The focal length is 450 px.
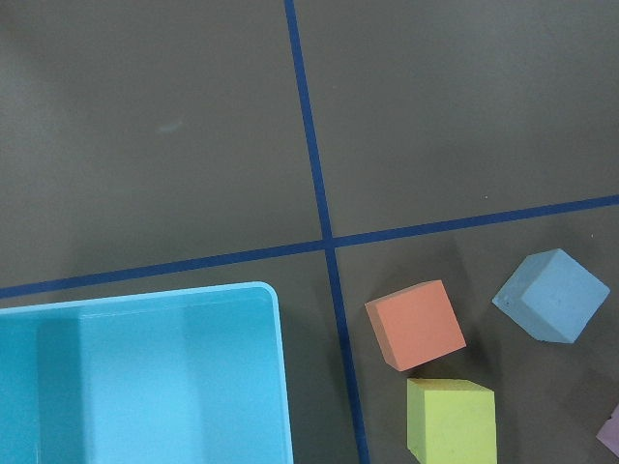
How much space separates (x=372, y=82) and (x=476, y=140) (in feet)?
0.41

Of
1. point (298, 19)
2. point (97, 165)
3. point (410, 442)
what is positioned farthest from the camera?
point (298, 19)

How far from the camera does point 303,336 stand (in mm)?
434

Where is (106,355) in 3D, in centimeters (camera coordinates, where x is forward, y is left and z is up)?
(42.0, 19.0, -11.4)

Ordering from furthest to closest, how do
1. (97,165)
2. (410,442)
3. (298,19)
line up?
(298,19) → (97,165) → (410,442)

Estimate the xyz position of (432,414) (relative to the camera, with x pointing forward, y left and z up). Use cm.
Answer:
(37.5, -10.3, -15.1)

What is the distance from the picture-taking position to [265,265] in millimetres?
442

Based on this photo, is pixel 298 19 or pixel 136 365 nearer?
pixel 136 365

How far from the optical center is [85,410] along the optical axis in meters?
0.41

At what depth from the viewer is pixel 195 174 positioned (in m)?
0.45

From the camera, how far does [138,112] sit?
458 mm

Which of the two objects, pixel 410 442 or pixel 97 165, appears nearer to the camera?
pixel 410 442

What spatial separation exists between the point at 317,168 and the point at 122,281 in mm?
222

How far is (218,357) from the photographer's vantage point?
42.5 cm

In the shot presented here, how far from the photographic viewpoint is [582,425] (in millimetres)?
436

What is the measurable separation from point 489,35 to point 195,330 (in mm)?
439

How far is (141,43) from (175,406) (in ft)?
1.20

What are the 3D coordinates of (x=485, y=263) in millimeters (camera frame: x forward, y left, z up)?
(454, -177, -30)

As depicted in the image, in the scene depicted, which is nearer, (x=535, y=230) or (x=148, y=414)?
(x=148, y=414)

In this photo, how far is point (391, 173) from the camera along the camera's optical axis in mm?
462

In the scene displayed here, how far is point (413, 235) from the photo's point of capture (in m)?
0.45

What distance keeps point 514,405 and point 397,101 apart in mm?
327

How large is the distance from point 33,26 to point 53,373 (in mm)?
354
